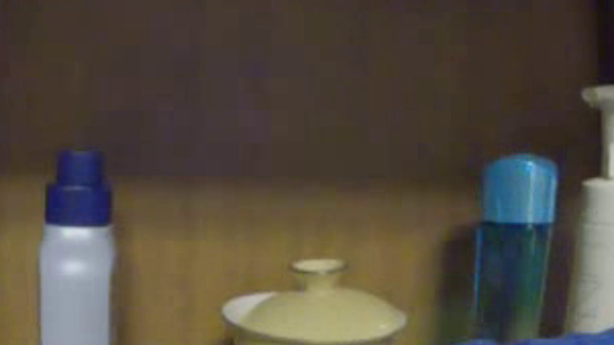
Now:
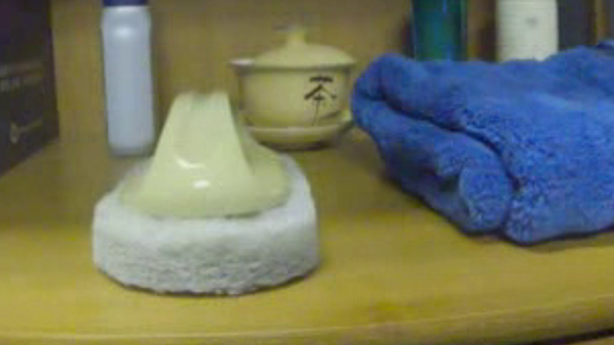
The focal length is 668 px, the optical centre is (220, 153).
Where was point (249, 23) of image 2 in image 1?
[247, 233]
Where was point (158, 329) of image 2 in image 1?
out of view
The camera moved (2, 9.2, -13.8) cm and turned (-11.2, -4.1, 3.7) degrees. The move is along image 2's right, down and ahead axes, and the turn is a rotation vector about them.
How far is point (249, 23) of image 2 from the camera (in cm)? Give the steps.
Same point in image 1: (247, 233)
Lens distortion: too large to triangulate
Depth ≈ 52.7 cm
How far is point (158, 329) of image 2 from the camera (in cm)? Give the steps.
Same point in image 1: out of view, so can't triangulate
Depth ≈ 18.2 cm
